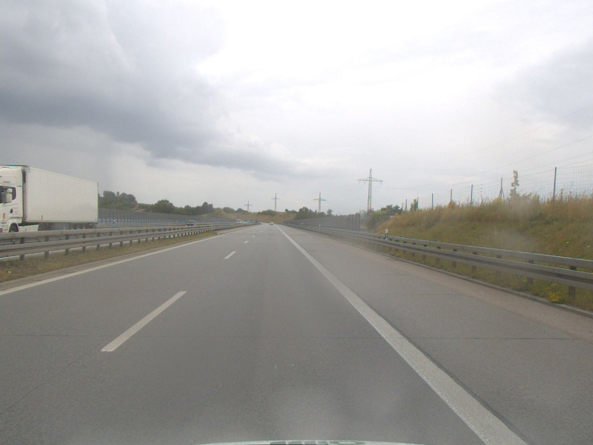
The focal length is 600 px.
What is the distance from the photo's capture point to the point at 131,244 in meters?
32.2

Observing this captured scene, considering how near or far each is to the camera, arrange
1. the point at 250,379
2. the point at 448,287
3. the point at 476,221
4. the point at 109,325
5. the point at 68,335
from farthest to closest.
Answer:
the point at 476,221 → the point at 448,287 → the point at 109,325 → the point at 68,335 → the point at 250,379

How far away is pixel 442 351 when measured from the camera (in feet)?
23.6

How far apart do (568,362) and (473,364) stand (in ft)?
3.84

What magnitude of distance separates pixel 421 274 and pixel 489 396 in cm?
1280

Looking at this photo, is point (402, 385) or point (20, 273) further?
point (20, 273)

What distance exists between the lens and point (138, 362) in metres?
6.46

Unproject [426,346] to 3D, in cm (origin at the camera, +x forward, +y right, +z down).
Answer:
(743, 160, 146)

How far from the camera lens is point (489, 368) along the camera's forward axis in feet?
21.1

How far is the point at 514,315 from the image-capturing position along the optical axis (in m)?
10.1

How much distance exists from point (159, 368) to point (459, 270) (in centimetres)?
1452

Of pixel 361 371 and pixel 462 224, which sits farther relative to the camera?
pixel 462 224

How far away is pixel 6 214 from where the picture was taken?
30209mm

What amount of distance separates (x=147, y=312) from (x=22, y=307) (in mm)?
2294

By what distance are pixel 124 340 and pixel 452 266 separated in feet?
48.7

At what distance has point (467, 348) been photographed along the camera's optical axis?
7419 millimetres

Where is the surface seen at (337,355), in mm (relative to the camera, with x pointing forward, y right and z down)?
(6891, 474, 1449)

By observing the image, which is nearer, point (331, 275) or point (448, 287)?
point (448, 287)

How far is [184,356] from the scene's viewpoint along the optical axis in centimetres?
682

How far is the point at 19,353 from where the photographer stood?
6902 millimetres

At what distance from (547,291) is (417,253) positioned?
533 inches

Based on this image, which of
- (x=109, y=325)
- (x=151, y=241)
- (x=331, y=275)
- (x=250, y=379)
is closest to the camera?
(x=250, y=379)

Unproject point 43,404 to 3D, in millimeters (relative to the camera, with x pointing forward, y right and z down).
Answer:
(4991, -2124, 1454)
